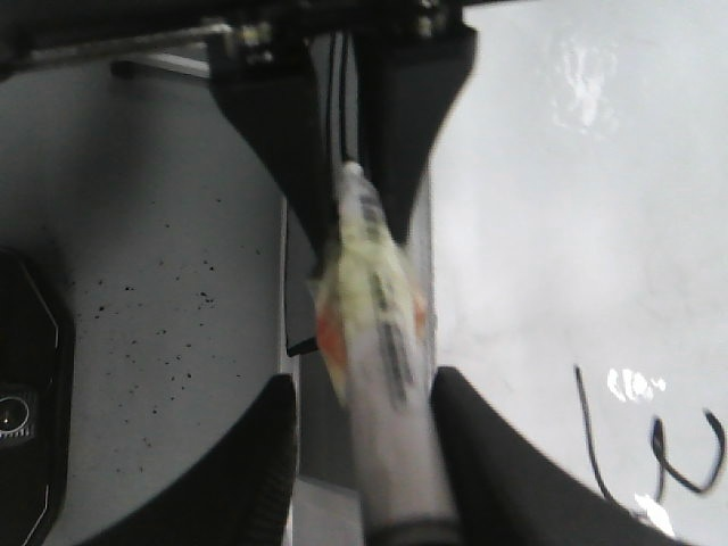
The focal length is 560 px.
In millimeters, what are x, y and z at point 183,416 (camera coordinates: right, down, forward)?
(-339, 285, 1027)

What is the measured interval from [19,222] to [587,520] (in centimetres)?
114.6

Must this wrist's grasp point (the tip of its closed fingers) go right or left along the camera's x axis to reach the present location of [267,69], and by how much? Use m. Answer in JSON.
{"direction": "left", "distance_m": 0.022}

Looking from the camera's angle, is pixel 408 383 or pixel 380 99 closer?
pixel 408 383

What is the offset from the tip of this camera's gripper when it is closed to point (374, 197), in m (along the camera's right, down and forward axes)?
(0.001, -0.049, 0.031)

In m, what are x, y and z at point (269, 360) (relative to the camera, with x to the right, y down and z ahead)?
(-0.199, 0.197, 1.112)

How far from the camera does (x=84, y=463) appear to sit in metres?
0.946

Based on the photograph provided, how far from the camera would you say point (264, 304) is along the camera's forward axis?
44.80 inches

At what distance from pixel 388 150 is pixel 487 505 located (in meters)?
0.087

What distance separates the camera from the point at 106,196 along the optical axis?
42.49 inches

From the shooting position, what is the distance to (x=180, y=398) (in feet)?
3.387

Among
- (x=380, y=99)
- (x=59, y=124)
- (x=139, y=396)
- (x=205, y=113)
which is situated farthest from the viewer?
(x=205, y=113)

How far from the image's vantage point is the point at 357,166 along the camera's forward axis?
159 mm

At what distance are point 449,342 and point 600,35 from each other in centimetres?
19.1

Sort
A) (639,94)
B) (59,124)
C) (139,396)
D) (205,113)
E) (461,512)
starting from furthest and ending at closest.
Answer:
(205,113) > (59,124) > (139,396) > (639,94) > (461,512)

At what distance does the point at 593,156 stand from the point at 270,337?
90.7cm

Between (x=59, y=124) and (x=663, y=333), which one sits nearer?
(x=663, y=333)

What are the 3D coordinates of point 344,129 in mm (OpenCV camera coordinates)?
(-25, -133, 560)

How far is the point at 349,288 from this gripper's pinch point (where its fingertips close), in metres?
0.026

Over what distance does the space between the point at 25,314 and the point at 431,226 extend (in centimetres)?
78.0

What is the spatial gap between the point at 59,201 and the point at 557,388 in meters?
1.026

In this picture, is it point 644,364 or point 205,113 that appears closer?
point 644,364

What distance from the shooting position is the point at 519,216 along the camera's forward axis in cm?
31.4

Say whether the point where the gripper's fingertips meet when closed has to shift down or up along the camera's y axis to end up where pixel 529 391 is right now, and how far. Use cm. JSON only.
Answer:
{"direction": "down", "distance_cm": 3.6}

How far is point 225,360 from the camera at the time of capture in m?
1.081

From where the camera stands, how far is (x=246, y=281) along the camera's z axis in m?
1.138

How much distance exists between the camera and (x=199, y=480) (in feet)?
0.248
